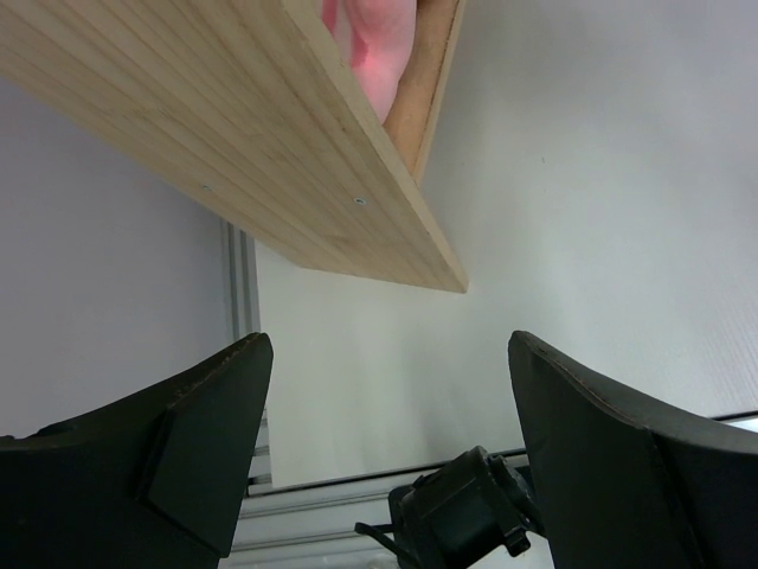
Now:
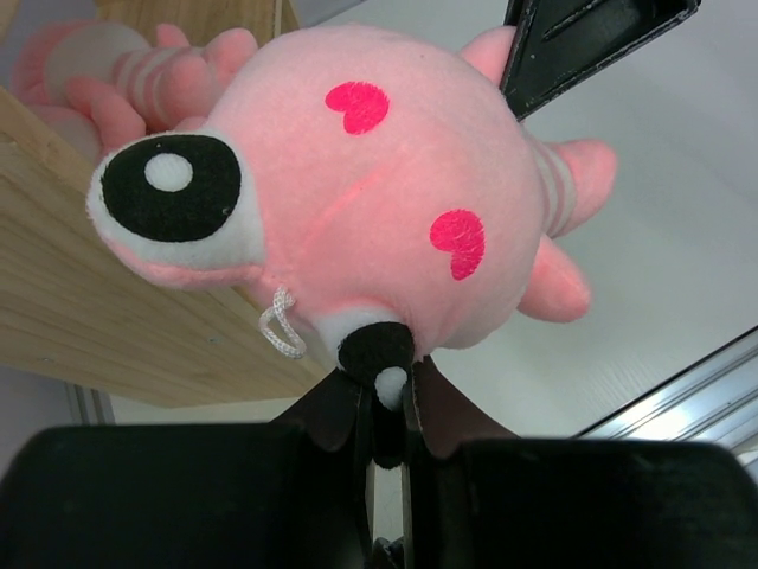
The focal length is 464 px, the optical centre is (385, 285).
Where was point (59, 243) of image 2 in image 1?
[230, 41]
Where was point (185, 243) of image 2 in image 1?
out of view
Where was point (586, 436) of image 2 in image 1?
on the gripper
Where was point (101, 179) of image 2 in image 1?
moved
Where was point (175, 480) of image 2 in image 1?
on the gripper
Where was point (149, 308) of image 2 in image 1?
[305, 148]
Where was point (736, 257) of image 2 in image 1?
out of view
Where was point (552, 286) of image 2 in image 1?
out of view
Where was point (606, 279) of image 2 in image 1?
out of view
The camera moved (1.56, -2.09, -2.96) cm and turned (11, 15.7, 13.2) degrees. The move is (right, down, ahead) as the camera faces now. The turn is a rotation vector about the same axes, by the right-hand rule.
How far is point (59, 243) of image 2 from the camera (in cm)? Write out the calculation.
Match in image 1: (230, 41)
Lens distortion: small
With the camera's turn undone = (230, 41) rotated by (-11, -15.7, -13.2) degrees = (41, 176)
Shift in y = 176 - 243 = -67 px
Pixels from centre = 176 - 285 = -109 px
Depth = (focal length * move down - pixels from centre * move ahead) / shift = (464 * (-2.09) - (-109) * (-2.96)) / (-67) = (-969.76 - 322.64) / (-67) = -1292.4 / (-67) = 19.3 cm
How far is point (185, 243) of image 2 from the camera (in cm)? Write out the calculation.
Match in image 1: out of view, so can't triangulate
Depth by eye ~ 9.7 cm
